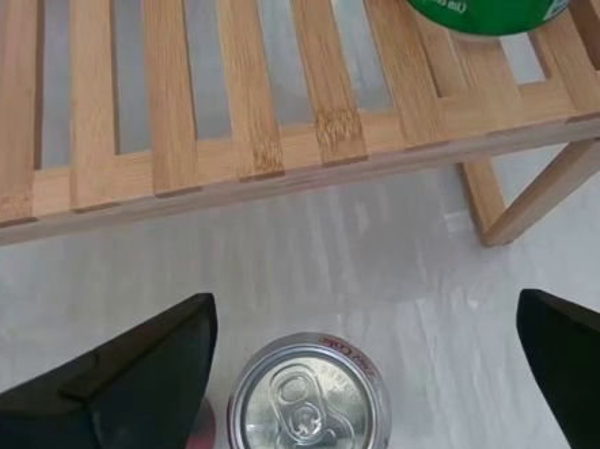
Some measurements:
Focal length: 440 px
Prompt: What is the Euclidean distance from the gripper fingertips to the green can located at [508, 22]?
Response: 10.6 centimetres

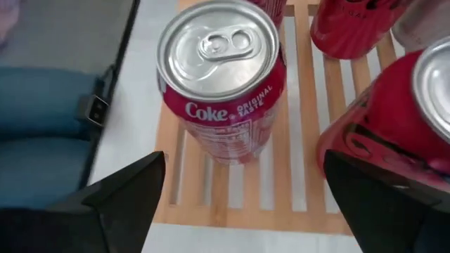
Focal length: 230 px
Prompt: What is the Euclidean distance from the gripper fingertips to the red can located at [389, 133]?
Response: 6.3 centimetres

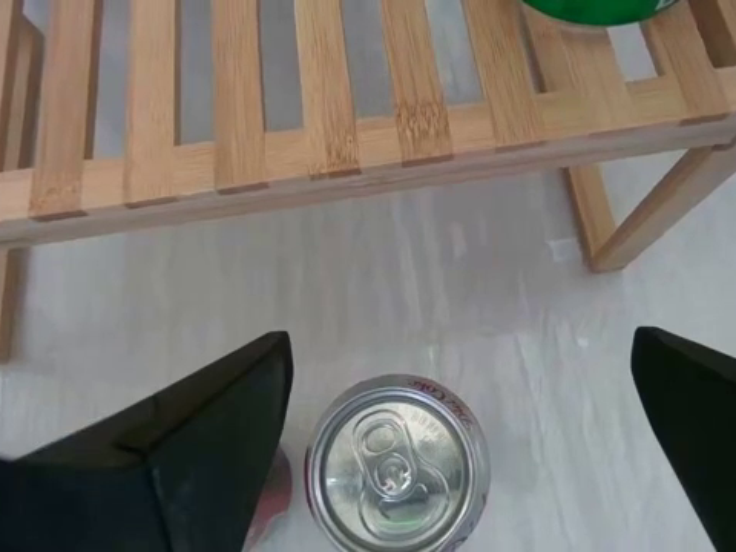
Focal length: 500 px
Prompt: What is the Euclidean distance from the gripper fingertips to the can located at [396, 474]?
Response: 6.8 centimetres

